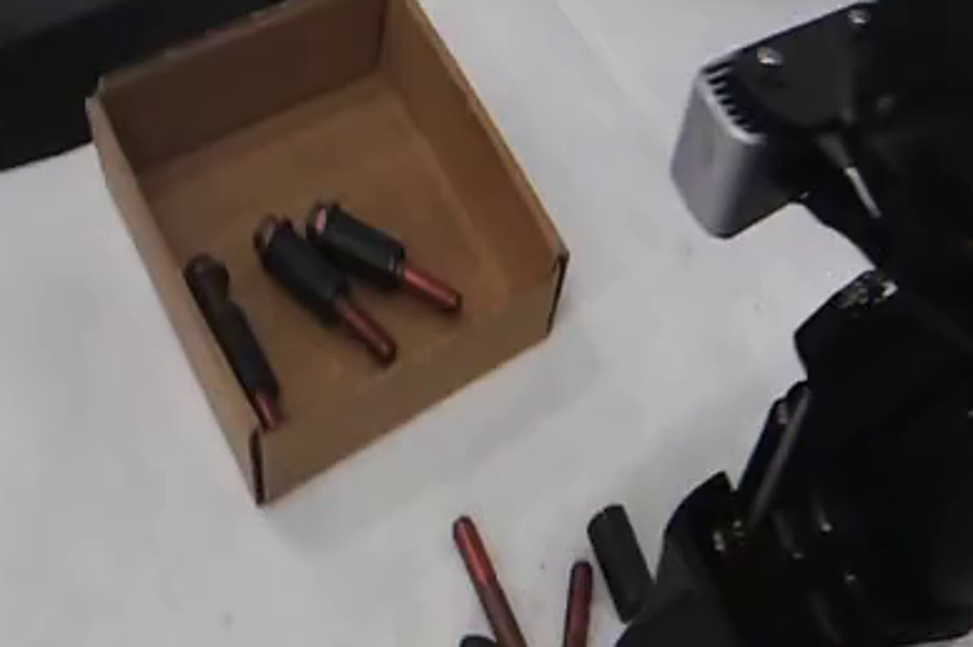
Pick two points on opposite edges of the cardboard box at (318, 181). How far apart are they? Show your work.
True size ≈ 17.2 cm
Edge pixels: (243, 21), (425, 406)
Size in the image = √((425 - 243)² + (406 - 21)²) = 426 px
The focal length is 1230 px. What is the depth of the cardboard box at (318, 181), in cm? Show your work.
Distance = focal length × true size / size in the image = 1230 × 17.2 / 426 = 49.7 cm
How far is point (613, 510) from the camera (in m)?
0.457
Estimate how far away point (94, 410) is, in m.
0.457
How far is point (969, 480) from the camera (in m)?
0.256
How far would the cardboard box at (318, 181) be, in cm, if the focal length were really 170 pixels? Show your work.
Distance = focal length × true size / size in the image = 170 × 17.2 / 426 = 6.9 cm
